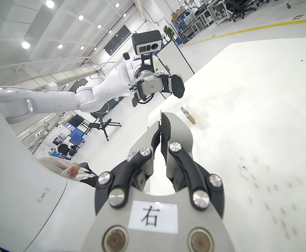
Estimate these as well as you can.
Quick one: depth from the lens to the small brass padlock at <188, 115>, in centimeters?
36.0 cm
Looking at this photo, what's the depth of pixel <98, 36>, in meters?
5.377 m
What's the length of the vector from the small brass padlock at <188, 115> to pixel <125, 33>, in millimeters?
6904 mm
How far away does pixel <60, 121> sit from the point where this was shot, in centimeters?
486.5 cm
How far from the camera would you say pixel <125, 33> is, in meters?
5.479 m
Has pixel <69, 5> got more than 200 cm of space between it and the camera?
yes
